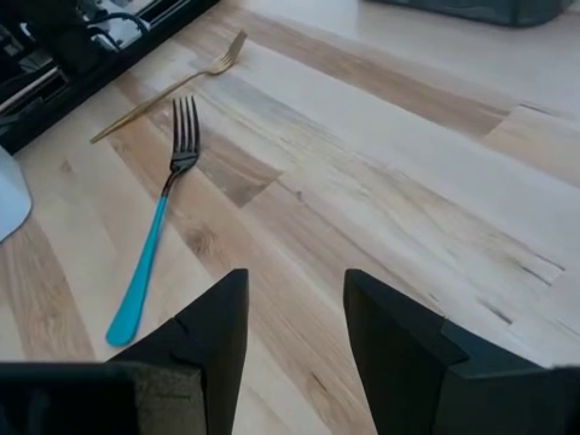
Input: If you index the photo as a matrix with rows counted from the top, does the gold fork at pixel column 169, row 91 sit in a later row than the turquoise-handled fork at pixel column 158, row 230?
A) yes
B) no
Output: B
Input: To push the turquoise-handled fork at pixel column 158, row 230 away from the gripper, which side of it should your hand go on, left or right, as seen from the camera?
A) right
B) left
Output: A
